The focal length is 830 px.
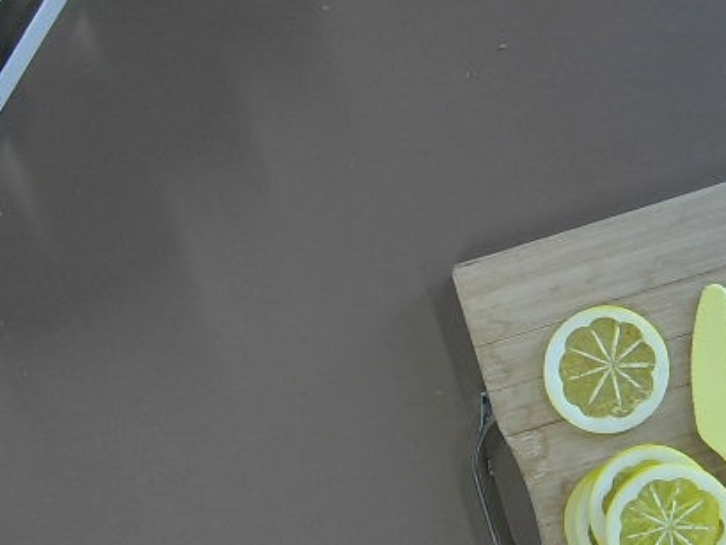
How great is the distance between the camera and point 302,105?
42.3 cm

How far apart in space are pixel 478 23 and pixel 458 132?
0.182ft

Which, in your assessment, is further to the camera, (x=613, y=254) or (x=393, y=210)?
(x=393, y=210)

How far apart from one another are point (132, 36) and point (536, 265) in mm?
237

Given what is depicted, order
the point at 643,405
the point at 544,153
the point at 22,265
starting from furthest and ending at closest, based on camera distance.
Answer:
the point at 22,265
the point at 544,153
the point at 643,405

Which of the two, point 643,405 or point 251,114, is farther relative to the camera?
point 251,114

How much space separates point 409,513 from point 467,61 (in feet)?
0.74

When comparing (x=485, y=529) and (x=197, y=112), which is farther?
(x=197, y=112)

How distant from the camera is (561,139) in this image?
405 millimetres

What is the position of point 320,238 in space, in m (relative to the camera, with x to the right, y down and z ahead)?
(-0.021, -0.017, 0.417)

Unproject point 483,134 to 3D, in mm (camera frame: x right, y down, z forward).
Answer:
(60, -69, 411)

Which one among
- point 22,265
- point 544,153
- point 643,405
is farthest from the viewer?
point 22,265

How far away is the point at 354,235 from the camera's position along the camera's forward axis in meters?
0.41

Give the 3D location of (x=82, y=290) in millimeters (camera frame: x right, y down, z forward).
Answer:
(-141, 9, 429)

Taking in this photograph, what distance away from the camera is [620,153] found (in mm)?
401

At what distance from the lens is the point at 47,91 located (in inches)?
17.33

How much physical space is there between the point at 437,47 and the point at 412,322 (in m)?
0.14

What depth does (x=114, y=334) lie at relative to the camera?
1.396 feet

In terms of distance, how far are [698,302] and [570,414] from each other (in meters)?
0.08

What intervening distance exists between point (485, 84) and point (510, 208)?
0.06 metres

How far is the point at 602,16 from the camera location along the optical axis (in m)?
0.41

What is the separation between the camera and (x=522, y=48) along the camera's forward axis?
41.2cm

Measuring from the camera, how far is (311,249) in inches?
16.41
